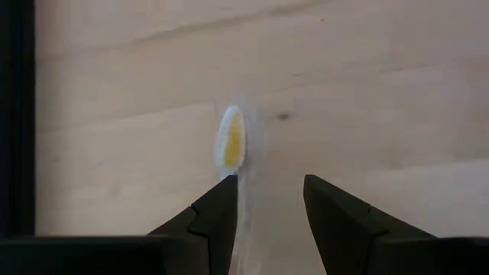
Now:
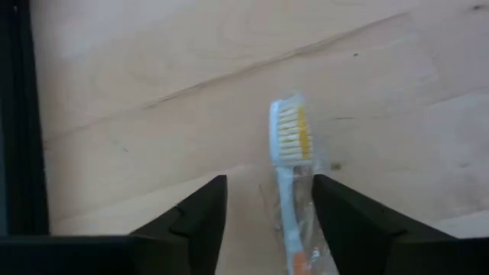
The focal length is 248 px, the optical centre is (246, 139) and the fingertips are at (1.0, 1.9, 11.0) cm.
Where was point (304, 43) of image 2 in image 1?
[280, 4]
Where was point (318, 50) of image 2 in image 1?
[291, 11]
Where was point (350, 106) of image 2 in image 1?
[307, 66]
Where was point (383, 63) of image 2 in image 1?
[342, 33]
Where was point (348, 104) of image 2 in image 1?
[305, 63]
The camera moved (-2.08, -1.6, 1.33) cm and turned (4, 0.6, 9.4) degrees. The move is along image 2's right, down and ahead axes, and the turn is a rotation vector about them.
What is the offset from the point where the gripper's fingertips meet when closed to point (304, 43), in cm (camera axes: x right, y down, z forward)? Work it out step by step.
In image 1: (280, 4)
Lens distortion: small
With the camera's turn undone = (280, 4) rotated by (-4, -0.6, -9.4) degrees = (256, 22)
Parallax in x = 256 - 304 = -48 px
Pixels from centre = 256 - 246 = 10 px
Depth = (focal length × move right - pixels from centre × move ahead) / parallax = (248 × (-2.08) - 10 × 1.33) / (-48) = (-515.84 - 13.3) / (-48) = -529.14 / (-48) = 11.0 cm
Right of the camera = (x - centre x) × depth / focal length = (304 - 246) × 11.0 / 248 = 2.6 cm
Down from the camera = (y - centre y) × depth / focal length = (43 - 139) × 11.0 / 248 = -4.3 cm
Offset = (right, down, depth) - fingertips = (2.6, -4.3, 11.0) - (1.0, 1.9, 11.0) = (1.6, -6.2, 0.0) cm
Between the fingers? no
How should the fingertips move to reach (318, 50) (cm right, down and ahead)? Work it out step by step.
In image 1: (291, 11)
Lens distortion: small
With the camera's turn undone = (291, 11) rotated by (-4, -0.6, -9.4) degrees = (268, 27)
Parallax in x = 268 - 318 = -50 px
Pixels from centre = 268 - 246 = 22 px
Depth = (focal length × move right - pixels from centre × move ahead) / parallax = (248 × (-2.08) - 22 × 1.33) / (-50) = (-515.84 - 29.26) / (-50) = -545.1 / (-50) = 10.9 cm
Right of the camera = (x - centre x) × depth / focal length = (318 - 246) × 10.9 / 248 = 3.2 cm
Down from the camera = (y - centre y) × depth / focal length = (50 - 139) × 10.9 / 248 = -3.9 cm
Offset = (right, down, depth) - fingertips = (3.2, -3.9, 10.9) - (1.0, 1.9, 11.0) = (2.2, -5.8, -0.1) cm
Between the fingers? no
